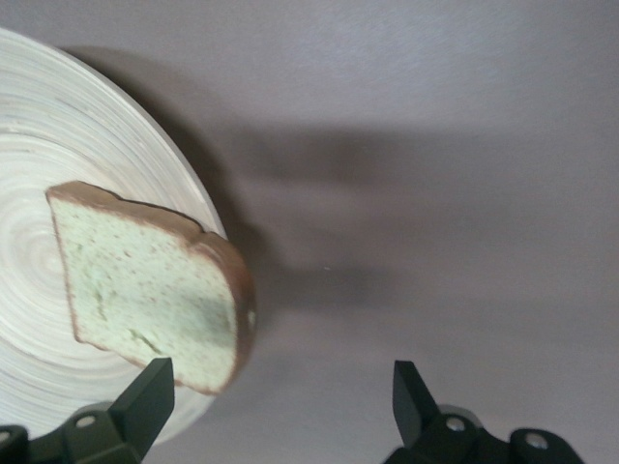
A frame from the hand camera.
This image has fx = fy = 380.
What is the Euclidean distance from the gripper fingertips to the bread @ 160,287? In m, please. It's 0.101 meters.
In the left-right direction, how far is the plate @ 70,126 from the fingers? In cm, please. I'd say 13.6 centimeters left.
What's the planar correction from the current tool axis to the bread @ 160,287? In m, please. It's 0.078 meters left and 0.021 meters up.
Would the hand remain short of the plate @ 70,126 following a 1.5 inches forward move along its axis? Yes.
